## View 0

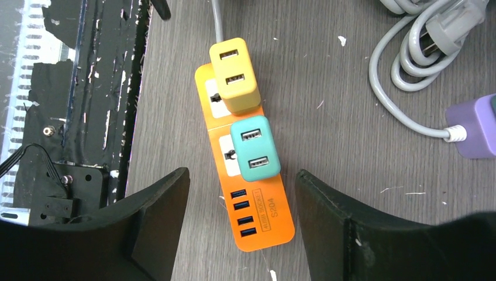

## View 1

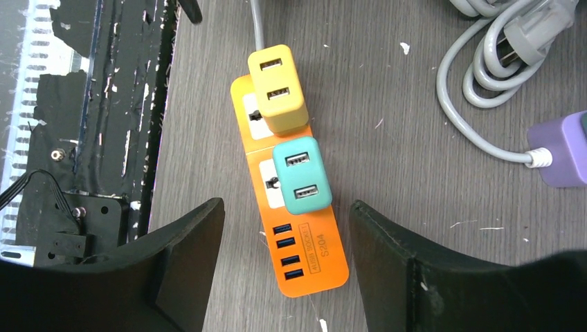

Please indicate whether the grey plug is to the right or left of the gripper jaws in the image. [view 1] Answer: Right
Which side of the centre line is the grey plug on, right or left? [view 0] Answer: Right
